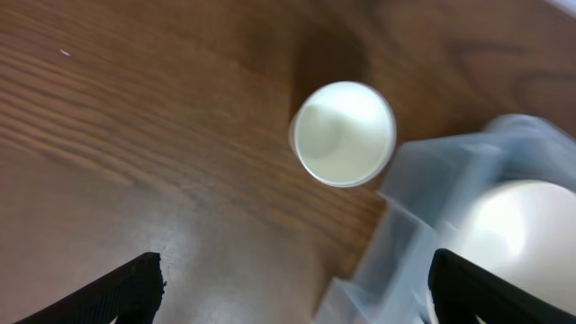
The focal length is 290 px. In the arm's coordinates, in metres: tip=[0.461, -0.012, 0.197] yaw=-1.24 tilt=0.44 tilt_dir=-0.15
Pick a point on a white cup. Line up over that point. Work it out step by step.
White cup: at (358, 131)
Spot straight below the gripper: (245, 181)
Gap right in the image ≈ 0.089 m
Gap up in the image ≈ 0.050 m
Image right, in the arm's axes = (cos(yaw), sin(yaw)) = (cos(-1.24), sin(-1.24)) = (0.325, -0.946)
Image up, in the arm's axes = (-sin(yaw), cos(yaw)) = (0.946, 0.325)
Move = gap right · image right + gap up · image up = 0.089 · (0.325, -0.946) + 0.050 · (0.946, 0.325) = (0.076, -0.068) m
New position = tip + move = (0.461, -0.012) + (0.076, -0.068) = (0.537, -0.080) m
Distance to move = √(0.076² + (-0.068)²) = 0.102 m
Lined up to begin with (within 0.02 m)? 0.102 ≥ 0.02, so no
